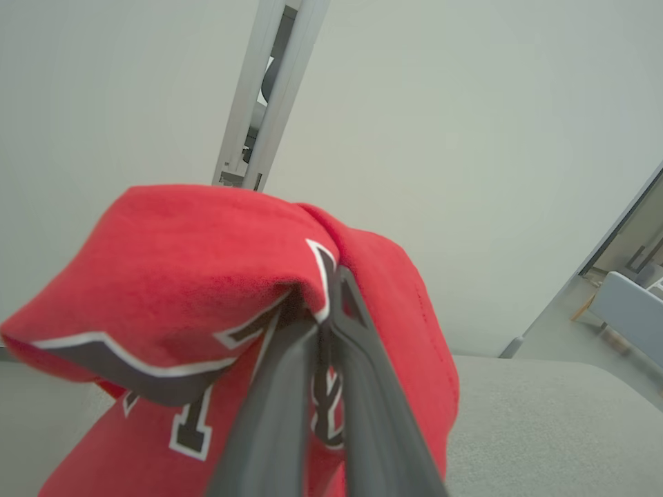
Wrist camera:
How much distance separates the camera from pixel [94, 34] in cm?
Answer:
The depth is 43.1 cm.
Give the depth of pixel [471, 103] relative to the camera. [cm]
Answer:
Pixel [471, 103] sits about 63.5 cm away.
If I'm looking through this camera, how far away is pixel [510, 334] in cm?
Answer:
Estimated at 106.5 cm.
Does the camera see pixel [64, 195] from a shorter distance than pixel [524, 81]?
Answer:
Yes.
